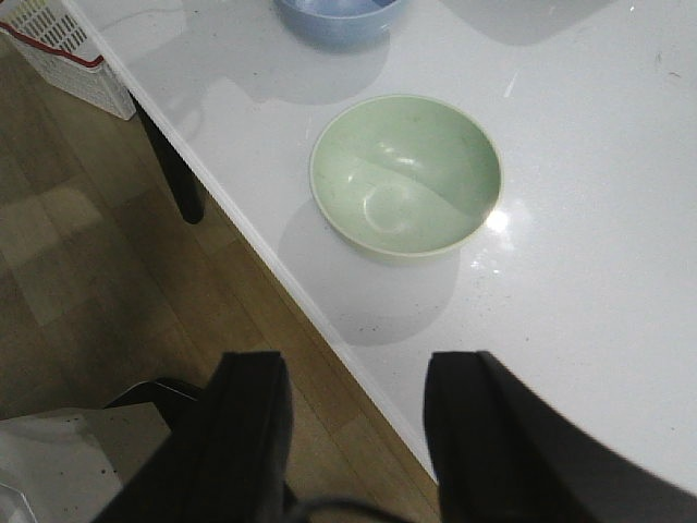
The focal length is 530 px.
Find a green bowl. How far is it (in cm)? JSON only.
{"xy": [405, 171], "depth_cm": 41.8}
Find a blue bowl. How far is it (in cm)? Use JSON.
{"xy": [330, 22], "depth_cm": 45.5}
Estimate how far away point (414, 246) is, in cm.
38.5
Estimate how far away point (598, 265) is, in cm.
40.4
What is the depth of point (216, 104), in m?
0.466
